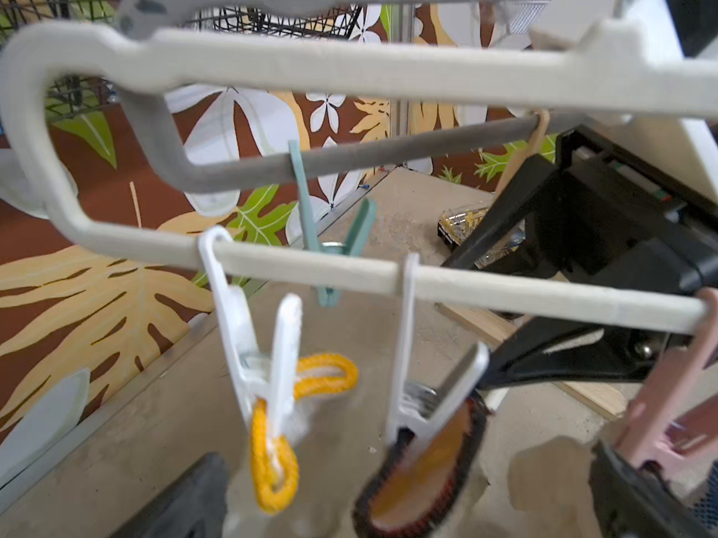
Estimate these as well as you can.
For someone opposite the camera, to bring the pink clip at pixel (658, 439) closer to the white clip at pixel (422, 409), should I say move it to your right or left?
right
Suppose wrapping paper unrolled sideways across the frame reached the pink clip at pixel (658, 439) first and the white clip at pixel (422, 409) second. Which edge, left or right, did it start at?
right
